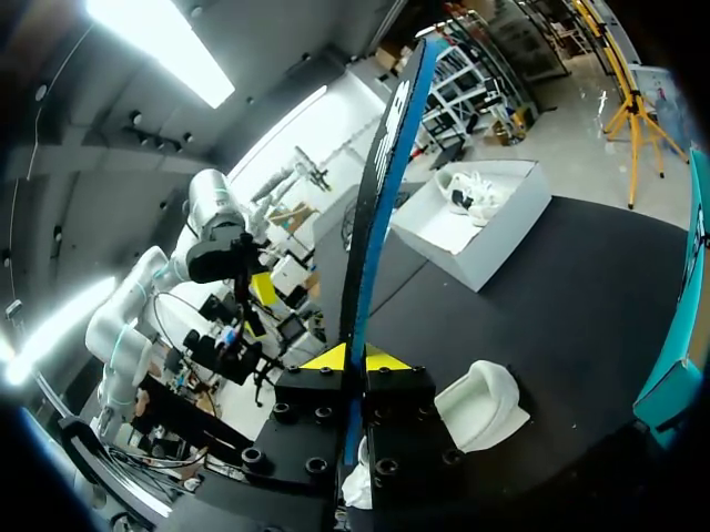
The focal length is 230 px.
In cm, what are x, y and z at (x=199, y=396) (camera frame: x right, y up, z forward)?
(-326.2, -279.3, 344.8)

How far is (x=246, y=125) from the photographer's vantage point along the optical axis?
369.7 cm

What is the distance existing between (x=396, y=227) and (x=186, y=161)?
381.4cm

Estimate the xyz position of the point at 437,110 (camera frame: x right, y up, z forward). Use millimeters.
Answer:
(1518, 2844, 3565)

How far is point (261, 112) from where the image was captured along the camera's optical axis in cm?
368.3

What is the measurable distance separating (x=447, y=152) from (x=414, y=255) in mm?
3285

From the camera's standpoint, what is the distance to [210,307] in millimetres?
4171

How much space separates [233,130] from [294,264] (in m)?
3.05

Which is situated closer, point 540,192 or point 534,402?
point 534,402

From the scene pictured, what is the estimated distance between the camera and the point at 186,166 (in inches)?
112.93

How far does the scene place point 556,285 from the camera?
0.887 feet

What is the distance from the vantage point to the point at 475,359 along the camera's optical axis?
1.014 feet

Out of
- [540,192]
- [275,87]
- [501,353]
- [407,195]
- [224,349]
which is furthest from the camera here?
[275,87]

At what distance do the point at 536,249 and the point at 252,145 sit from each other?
483.5cm

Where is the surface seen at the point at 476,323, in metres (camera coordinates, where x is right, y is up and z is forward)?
(0.205, -0.106, 0.356)

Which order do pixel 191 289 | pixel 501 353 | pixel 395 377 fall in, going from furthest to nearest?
1. pixel 191 289
2. pixel 501 353
3. pixel 395 377

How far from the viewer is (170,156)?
89.13 inches

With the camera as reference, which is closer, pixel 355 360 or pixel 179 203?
pixel 355 360

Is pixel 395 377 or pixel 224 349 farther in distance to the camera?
pixel 224 349

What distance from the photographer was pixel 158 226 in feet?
11.85

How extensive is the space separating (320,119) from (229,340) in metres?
4.34

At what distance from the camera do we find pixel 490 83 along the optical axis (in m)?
1.85

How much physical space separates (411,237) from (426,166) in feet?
12.65
